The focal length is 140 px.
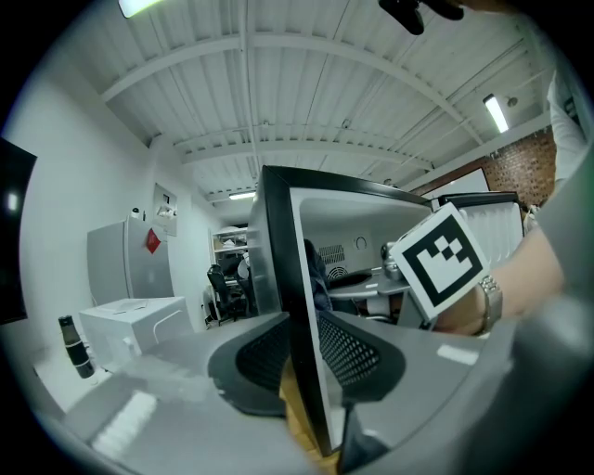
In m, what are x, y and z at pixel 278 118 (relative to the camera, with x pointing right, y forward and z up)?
(-0.316, 1.514, 1.656)

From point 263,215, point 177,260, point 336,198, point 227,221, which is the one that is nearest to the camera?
point 263,215

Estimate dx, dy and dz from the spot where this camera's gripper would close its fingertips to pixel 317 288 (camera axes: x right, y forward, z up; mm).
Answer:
(10, 50, -2)

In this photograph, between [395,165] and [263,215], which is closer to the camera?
[263,215]

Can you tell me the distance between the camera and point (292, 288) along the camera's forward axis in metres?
0.108

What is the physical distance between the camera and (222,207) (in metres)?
3.577

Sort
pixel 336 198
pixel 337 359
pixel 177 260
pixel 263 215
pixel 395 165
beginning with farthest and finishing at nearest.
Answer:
pixel 395 165
pixel 177 260
pixel 336 198
pixel 263 215
pixel 337 359

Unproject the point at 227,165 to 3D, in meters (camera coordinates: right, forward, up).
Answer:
(-1.420, 2.301, 1.448)

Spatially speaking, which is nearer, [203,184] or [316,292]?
[316,292]

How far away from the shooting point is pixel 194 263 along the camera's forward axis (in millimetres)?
2099

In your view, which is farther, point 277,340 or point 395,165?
point 395,165

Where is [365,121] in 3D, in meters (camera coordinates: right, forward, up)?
(0.957, 1.651, 1.827)

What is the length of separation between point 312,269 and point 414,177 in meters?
4.707

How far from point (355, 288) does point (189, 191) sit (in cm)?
291.4

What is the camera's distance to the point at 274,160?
2.426 metres

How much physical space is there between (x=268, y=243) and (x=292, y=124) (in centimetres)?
229.2

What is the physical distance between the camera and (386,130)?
1791 millimetres

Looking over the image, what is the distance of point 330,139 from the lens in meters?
2.052

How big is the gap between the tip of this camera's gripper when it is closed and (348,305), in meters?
0.046

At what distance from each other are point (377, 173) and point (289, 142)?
8.128 ft

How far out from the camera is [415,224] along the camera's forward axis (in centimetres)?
31.3

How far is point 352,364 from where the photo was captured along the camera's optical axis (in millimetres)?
67

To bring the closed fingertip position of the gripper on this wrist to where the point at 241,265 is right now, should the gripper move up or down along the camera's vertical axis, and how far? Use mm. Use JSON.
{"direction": "down", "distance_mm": 208}

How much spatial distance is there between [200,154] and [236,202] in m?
1.907

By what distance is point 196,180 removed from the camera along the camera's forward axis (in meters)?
2.433

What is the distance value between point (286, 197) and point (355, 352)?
0.121 meters

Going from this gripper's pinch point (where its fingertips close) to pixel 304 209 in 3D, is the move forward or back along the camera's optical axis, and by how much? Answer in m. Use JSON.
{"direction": "forward", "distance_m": 0.040}
